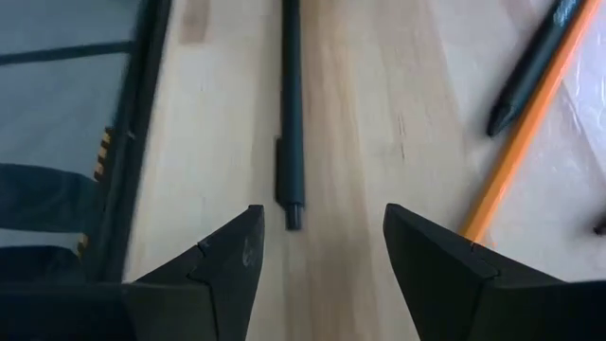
**What is the distance between the orange pencil at <517, 142> and the dark pen at <291, 108>, measured point to point? Use inches.**
3.7 inches.

**Which is nearer to the camera, would you say: point <448, 221> or point <176, 75>?**
Point <448, 221>.

**Next, the distance between point <475, 224> and point <228, 213>. Use inches.**
3.7 inches.

